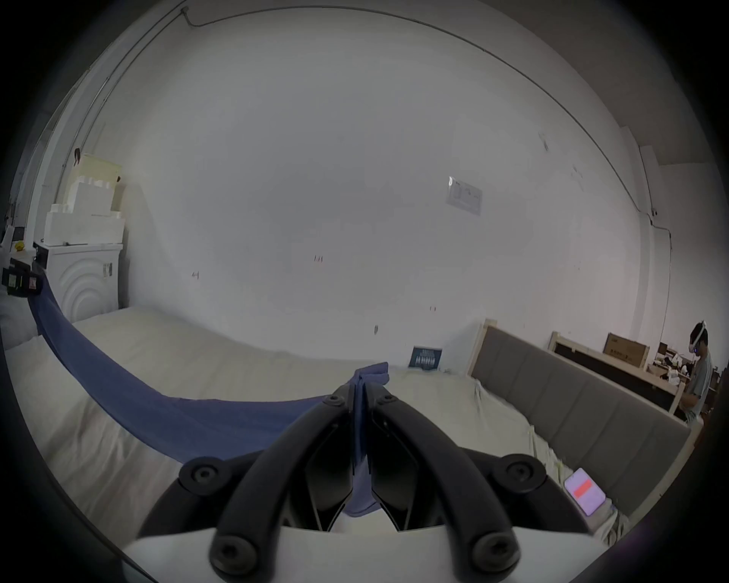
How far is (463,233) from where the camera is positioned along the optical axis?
1.04m

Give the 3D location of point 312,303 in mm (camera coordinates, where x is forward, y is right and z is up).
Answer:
(989, -245, -51)

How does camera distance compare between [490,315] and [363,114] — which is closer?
[363,114]

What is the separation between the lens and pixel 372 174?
3.086 feet

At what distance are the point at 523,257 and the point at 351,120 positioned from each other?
127.7 centimetres

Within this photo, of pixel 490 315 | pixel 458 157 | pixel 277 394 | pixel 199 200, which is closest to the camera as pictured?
pixel 277 394

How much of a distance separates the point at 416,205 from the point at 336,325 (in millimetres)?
707

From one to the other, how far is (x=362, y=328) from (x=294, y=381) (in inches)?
16.92

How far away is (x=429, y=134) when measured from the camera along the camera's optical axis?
0.94 m

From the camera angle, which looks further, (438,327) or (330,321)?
(438,327)

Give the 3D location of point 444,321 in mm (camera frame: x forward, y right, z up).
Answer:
(1093, 425, -155)

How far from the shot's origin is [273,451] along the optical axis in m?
0.05

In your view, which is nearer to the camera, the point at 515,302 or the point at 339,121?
the point at 339,121

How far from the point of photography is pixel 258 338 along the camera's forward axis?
97.2 centimetres

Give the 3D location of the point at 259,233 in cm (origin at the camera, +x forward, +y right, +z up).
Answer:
(91.0, -49.1, 27.3)

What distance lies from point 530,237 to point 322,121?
1409 mm

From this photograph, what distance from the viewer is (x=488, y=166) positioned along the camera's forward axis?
1.01 meters

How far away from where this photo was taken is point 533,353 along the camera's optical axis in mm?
678

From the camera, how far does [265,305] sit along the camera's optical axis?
3.143 feet

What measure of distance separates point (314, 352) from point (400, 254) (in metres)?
0.63

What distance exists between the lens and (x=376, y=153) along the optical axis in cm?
92.7

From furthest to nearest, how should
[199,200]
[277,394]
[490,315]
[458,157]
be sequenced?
1. [490,315]
2. [458,157]
3. [199,200]
4. [277,394]

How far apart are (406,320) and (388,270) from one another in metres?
0.26
